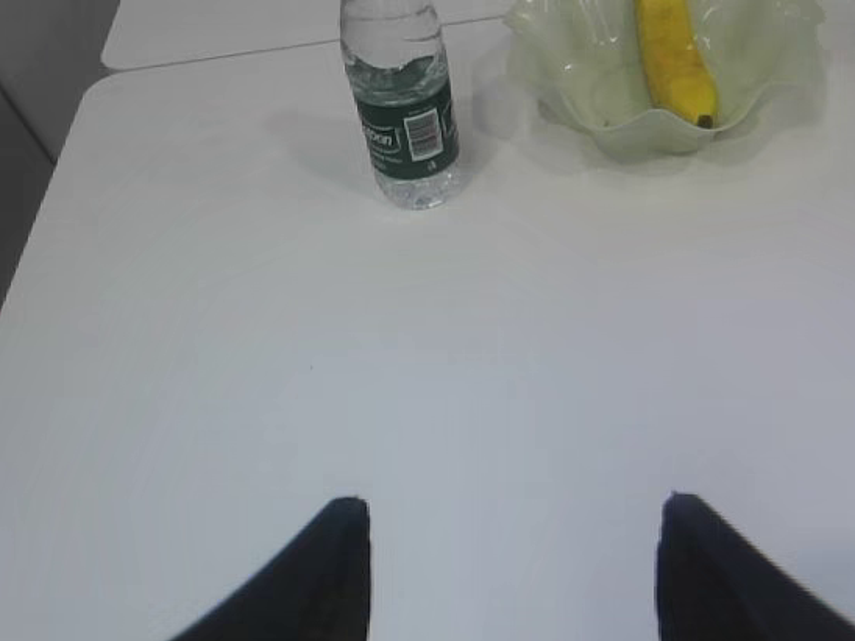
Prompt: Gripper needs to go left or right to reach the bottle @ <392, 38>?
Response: Left.

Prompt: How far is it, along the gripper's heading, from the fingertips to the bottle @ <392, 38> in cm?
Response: 35.8 cm.

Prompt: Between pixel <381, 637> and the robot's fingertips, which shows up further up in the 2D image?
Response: The robot's fingertips.

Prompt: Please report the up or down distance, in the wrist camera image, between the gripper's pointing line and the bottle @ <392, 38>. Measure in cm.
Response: Up 8.0 cm.

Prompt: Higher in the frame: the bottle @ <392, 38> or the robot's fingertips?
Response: The bottle @ <392, 38>.

